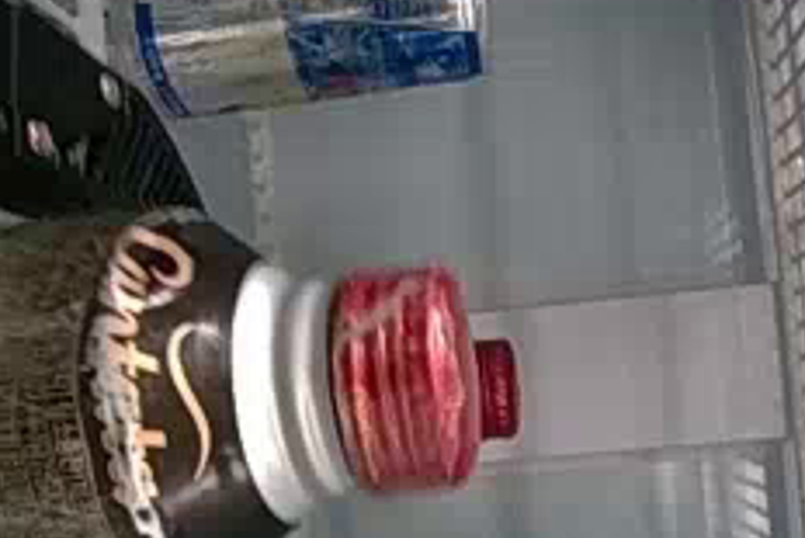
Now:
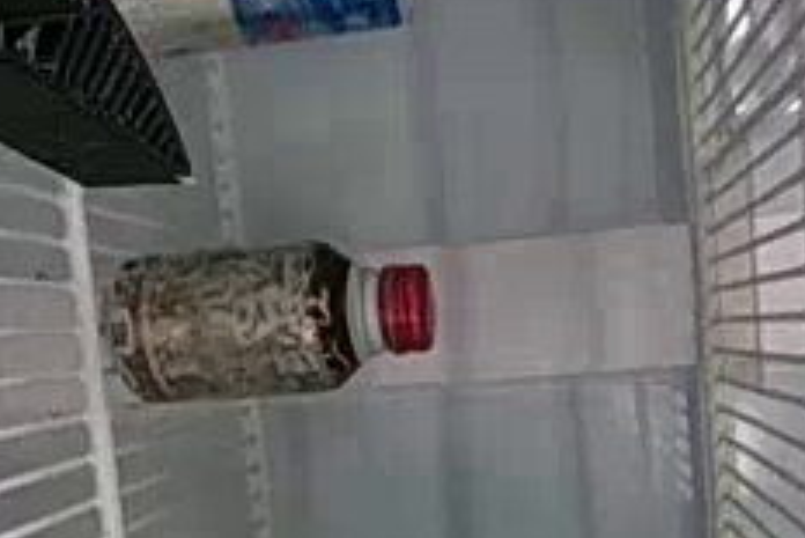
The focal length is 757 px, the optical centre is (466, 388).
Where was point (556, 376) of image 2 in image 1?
[630, 450]
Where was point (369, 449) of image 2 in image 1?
[420, 532]
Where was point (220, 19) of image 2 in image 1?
[280, 71]
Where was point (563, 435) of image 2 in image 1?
[635, 515]
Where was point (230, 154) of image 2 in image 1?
[272, 213]
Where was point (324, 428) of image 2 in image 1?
[368, 508]
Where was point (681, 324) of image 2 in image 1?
[766, 395]
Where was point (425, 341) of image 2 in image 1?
[511, 428]
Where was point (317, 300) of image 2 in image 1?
hidden
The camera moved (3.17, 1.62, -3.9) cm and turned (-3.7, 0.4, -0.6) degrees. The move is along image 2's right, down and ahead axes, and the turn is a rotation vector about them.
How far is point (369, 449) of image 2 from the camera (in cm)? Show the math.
Match in image 1: (420, 532)
Lens distortion: small
With the camera's turn undone = (420, 532) rotated by (3.7, -0.4, 0.6) degrees = (414, 481)
Disparity in x = 414 - 369 = 45 px
Pixels from centre = 414 - 466 = -52 px
Depth = (focal length · move right - pixels from centre · move ahead) / disparity = (757 · 3.17 - (-52) · (-3.9)) / 45 = (2399.69 - 202.8) / 45 = 2196.89 / 45 = 48.8 cm
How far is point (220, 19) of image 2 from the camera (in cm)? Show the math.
Match in image 1: (280, 71)
Lens distortion: small
With the camera's turn undone = (280, 71) rotated by (3.7, -0.4, 0.6) degrees = (272, 9)
Disparity in x = 272 - 220 = 52 px
Pixels from centre = 272 - 466 = -194 px
Depth = (focal length · move right - pixels from centre · move ahead) / disparity = (757 · 3.17 - (-194) · (-3.9)) / 52 = (2399.69 - 756.6) / 52 = 1643.09 / 52 = 31.6 cm
